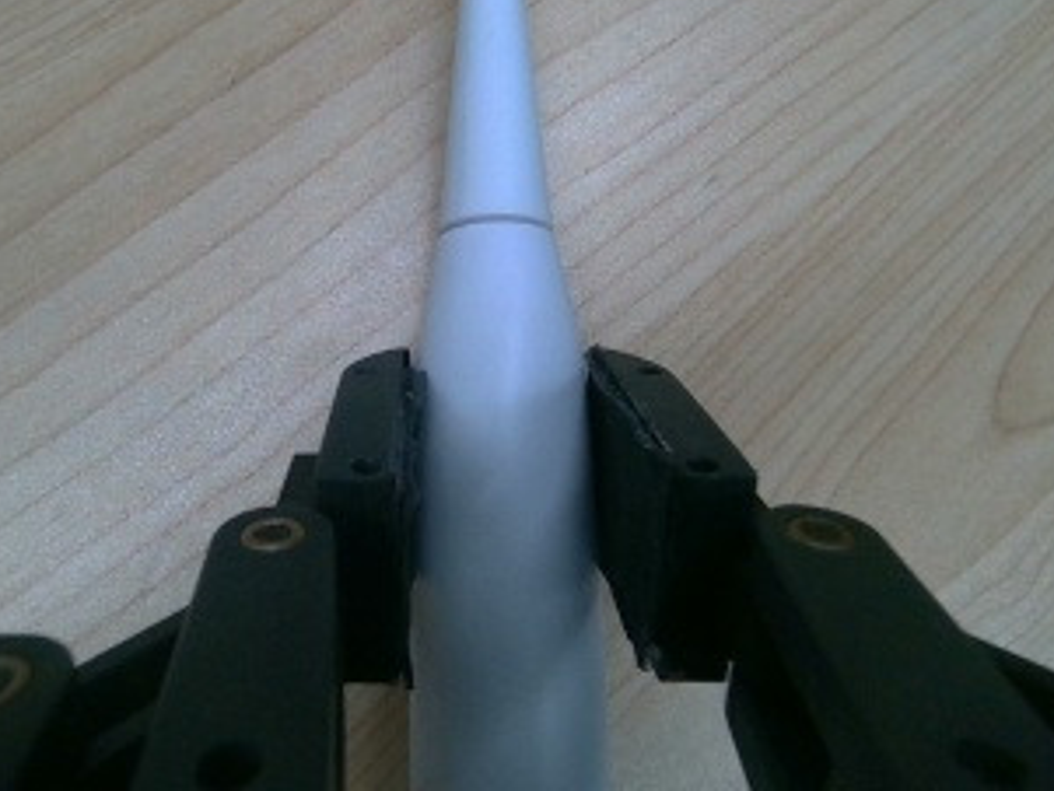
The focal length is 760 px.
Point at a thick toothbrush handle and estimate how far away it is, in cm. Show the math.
Pixel: (502, 526)
Edge pixels: (425, 371), (583, 371)
Span in pixels = 583 − 425 = 158 px
True span ≈ 1.9 cm
Depth = focal length × true span / span in pixels = 760 × 1.9 / 158 = 9.1 cm
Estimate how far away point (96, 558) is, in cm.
10.6
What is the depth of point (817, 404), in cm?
11.7
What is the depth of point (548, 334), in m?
0.09
